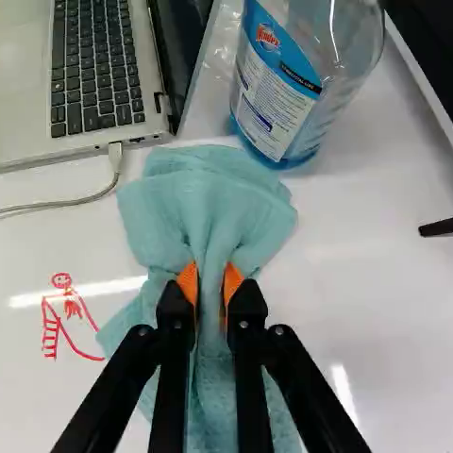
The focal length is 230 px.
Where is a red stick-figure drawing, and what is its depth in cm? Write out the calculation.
Location: (74, 306)
Edges: (42, 316), (92, 316)
Apparent size = 92 - 42 = 50 px
True size ≈ 4.5 cm
Depth = focal length · true size / apparent size = 230 · 4.5 / 50 = 20.7 cm
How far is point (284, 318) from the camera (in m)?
0.202
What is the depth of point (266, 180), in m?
0.212
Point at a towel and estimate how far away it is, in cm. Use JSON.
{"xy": [206, 205], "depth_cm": 18.1}
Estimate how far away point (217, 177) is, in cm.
19.0
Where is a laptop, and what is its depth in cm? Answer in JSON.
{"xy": [84, 75], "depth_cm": 26.2}
